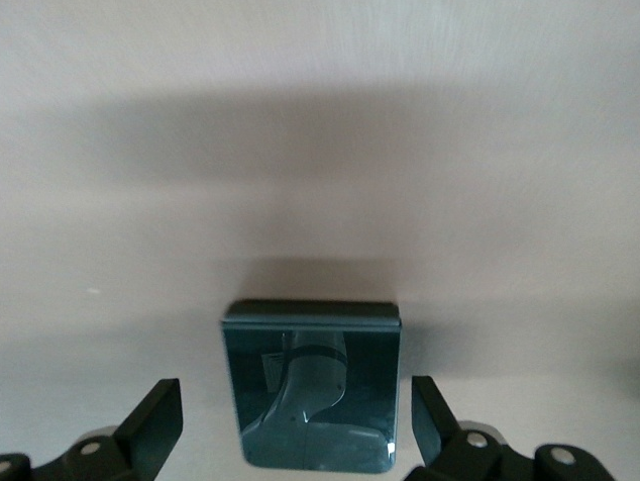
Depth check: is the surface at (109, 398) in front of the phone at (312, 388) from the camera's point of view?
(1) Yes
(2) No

2

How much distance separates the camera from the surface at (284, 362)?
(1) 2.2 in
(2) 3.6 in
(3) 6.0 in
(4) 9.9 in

3

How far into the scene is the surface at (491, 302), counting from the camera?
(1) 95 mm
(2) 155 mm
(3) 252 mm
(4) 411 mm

2

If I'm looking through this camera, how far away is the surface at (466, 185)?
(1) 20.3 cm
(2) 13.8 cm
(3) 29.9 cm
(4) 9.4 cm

2

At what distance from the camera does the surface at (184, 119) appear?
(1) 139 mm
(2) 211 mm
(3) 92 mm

1

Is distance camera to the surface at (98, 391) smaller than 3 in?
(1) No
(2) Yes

1

